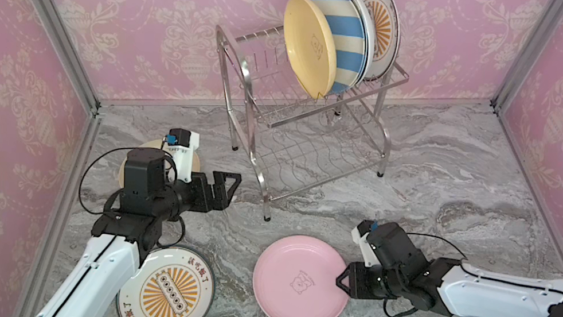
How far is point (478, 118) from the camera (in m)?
1.207
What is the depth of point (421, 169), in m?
1.089
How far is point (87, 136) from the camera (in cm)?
122.0
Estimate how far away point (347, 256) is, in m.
0.942
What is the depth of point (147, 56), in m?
1.150
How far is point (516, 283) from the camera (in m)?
0.539
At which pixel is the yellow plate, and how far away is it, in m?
(310, 52), 0.860 m
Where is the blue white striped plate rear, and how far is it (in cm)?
(351, 42), 79.0 cm
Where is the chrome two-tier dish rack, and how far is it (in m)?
(294, 142), 1.076 m
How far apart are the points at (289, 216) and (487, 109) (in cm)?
68.3
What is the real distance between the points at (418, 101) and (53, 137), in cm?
100.8
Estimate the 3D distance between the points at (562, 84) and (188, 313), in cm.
100.1
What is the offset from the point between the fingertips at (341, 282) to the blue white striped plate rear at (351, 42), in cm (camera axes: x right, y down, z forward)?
0.1, -47.7, -9.9
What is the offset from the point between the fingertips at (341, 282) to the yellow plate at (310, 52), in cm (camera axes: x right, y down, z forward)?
-6.8, -47.3, -2.9
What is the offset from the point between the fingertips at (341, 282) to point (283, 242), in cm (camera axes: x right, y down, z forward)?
-12.1, -7.4, 4.3
